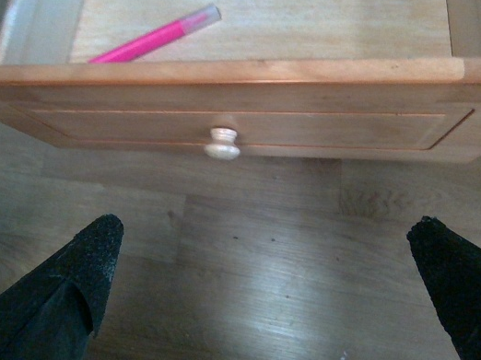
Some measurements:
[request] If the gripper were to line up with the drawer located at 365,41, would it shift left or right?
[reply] With respect to the fingers, the drawer located at 365,41 is located on the right.
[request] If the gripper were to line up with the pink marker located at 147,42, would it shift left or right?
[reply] With respect to the fingers, the pink marker located at 147,42 is located on the left.
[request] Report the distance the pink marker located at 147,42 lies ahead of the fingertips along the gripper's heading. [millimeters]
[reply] Measured along the approach axis, the fingertips are short of the pink marker located at 147,42 by 241 millimeters.
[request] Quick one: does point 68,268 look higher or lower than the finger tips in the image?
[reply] In the image, point 68,268 appears lower than the finger tips.
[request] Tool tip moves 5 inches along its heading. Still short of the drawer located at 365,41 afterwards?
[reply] Yep.
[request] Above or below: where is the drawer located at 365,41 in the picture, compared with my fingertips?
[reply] The drawer located at 365,41 appears above the fingertips in the picture.
